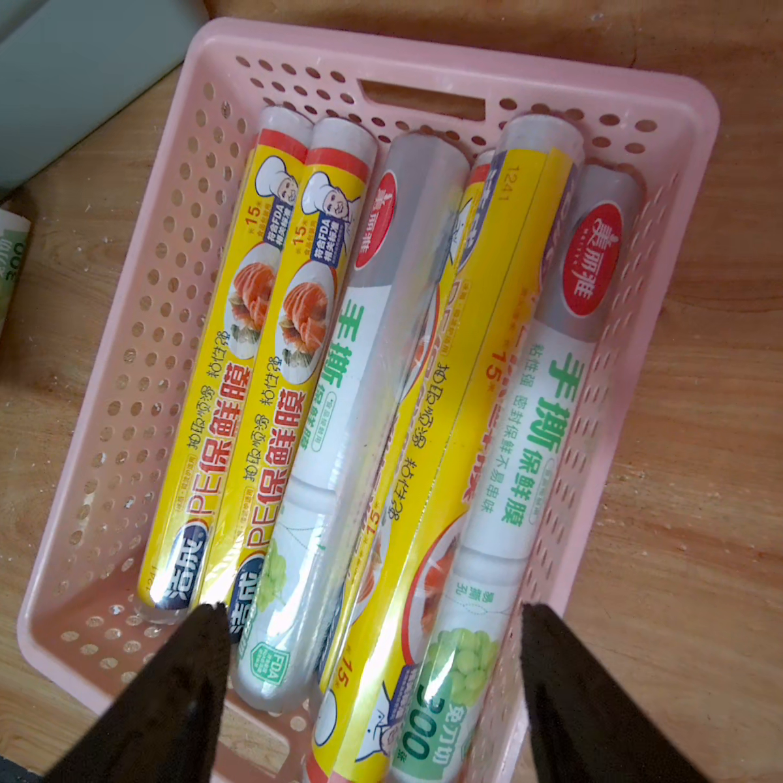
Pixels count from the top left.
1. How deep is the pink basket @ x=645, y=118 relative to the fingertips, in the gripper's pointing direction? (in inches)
5.9 inches
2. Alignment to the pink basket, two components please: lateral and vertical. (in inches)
4.3 inches right, 3.9 inches up
